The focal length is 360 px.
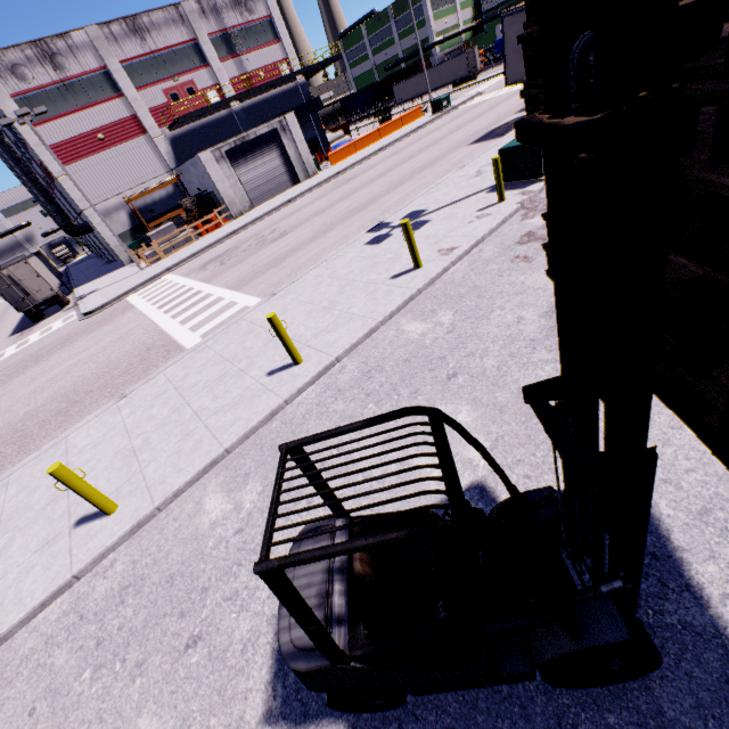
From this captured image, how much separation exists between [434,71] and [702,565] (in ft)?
225

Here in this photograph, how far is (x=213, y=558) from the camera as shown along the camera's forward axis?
4.74 m

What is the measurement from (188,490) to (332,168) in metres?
32.6

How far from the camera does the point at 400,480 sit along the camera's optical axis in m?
4.62

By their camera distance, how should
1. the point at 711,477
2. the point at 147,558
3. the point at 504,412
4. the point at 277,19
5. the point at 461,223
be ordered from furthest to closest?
the point at 277,19 → the point at 461,223 → the point at 147,558 → the point at 504,412 → the point at 711,477

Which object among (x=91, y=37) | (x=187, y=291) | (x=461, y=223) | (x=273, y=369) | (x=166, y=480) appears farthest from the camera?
(x=91, y=37)

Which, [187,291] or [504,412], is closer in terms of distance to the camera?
[504,412]

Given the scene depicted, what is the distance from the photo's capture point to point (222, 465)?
614 cm

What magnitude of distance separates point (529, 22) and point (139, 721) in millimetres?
6173

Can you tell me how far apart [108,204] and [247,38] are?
20.1 metres

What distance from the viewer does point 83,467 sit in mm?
7500

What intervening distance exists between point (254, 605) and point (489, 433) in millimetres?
3403

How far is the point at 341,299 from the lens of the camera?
367 inches

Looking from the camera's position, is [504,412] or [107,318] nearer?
[504,412]

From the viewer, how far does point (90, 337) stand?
679 inches

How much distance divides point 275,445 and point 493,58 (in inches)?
3434

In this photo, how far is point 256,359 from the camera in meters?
8.42

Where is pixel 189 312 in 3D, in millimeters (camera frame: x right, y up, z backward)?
(-6907, 2047, -14398)

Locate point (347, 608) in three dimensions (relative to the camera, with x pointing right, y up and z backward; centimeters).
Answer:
(-12, -171, -255)

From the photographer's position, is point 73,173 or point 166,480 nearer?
point 166,480

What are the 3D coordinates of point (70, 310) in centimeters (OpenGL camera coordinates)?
(-2098, 385, -2597)

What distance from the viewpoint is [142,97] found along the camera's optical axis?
29969mm

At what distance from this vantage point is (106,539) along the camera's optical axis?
556 cm
